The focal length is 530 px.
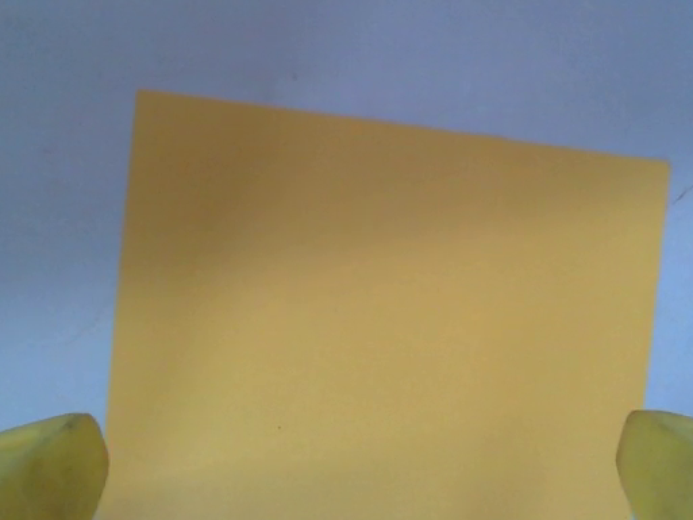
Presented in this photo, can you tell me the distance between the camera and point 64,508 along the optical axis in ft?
0.278

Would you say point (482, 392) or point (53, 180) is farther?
point (482, 392)

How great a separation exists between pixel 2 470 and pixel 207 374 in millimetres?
109

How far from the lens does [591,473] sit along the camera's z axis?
0.674 feet

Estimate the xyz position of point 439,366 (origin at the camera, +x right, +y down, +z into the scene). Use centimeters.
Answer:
(3.4, 3.9, 19.4)

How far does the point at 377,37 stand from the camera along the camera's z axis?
0.183 meters

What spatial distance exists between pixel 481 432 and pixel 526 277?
0.060 m

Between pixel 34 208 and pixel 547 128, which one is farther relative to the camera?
pixel 547 128

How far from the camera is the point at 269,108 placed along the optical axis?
0.587 feet

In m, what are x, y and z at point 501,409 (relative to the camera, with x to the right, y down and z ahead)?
(0.058, 0.056, 0.198)

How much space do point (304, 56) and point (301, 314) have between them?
8.9 centimetres

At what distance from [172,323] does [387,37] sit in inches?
4.84

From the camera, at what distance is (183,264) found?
0.178 metres

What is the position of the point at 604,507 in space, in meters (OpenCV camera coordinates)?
(0.101, 0.096, 0.207)

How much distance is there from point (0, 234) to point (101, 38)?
0.232 ft

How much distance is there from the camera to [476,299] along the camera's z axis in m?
0.194

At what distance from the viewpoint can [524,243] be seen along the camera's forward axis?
195mm

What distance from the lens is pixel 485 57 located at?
189 mm

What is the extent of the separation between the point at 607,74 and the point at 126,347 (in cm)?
19.9

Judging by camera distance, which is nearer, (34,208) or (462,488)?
(34,208)

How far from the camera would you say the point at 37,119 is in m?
0.168
